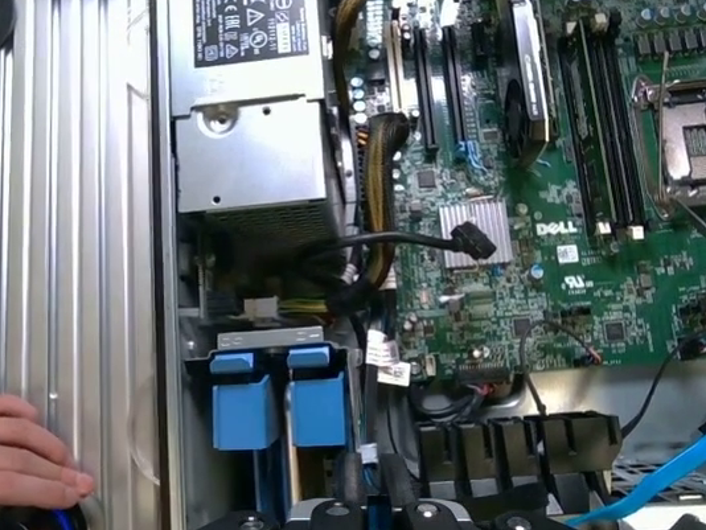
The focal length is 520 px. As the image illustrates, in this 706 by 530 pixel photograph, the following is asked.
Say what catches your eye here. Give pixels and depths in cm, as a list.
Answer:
- grey power supply (247, 98): 22.4 cm

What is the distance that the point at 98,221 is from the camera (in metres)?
0.401

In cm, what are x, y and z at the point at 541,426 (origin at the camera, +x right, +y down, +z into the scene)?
(9.6, 8.3, 26.8)

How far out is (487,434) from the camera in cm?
26.9

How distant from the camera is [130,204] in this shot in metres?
0.402

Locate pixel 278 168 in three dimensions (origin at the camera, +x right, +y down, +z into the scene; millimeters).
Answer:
(-32, -41, 219)

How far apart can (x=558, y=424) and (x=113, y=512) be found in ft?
1.017

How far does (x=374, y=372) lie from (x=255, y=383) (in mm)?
91

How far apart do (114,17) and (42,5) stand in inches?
2.64

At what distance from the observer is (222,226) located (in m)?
0.240

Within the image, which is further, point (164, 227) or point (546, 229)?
point (546, 229)

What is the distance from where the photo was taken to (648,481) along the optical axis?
0.221 metres

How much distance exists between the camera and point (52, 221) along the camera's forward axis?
403 millimetres

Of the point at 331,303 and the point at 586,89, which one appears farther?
the point at 586,89

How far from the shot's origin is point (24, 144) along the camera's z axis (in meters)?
0.414

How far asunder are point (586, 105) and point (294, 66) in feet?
0.710

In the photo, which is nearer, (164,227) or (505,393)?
(164,227)

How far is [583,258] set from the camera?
355 millimetres
